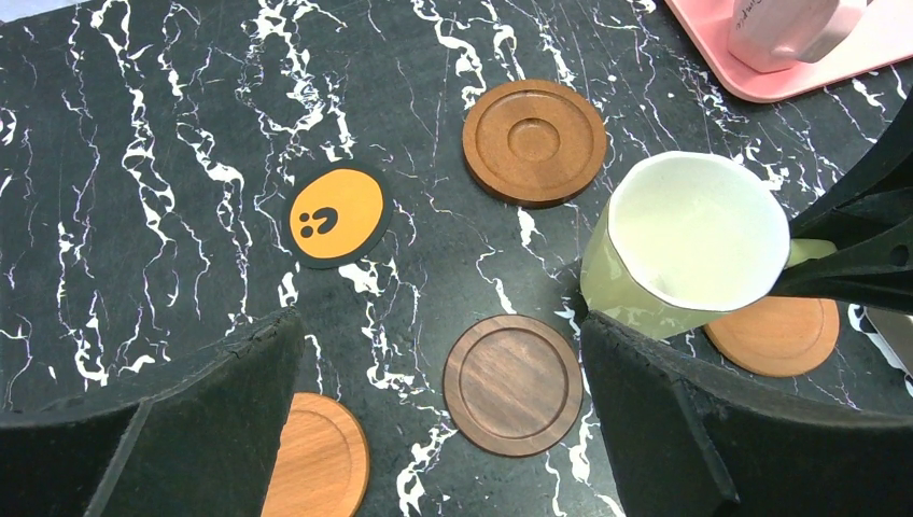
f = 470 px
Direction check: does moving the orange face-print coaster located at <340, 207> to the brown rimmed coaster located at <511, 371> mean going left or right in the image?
Right
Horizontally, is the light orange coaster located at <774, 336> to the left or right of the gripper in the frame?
Right
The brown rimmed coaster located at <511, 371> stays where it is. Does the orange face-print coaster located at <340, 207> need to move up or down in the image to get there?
Down
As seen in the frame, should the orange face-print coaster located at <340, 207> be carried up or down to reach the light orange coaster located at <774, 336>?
Down
